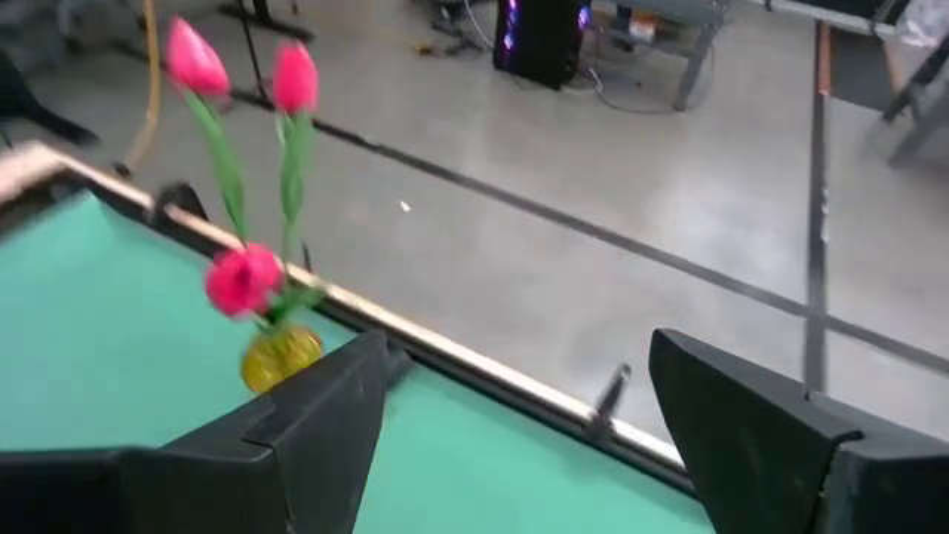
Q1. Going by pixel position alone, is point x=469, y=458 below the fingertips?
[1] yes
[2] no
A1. [1] yes

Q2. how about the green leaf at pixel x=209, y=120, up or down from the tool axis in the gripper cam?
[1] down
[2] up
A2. [2] up

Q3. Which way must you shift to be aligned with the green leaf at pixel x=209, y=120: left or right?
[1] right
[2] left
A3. [2] left

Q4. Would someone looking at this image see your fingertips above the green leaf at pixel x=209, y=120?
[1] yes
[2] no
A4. [2] no

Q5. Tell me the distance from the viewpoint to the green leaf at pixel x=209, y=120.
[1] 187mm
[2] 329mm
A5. [2] 329mm

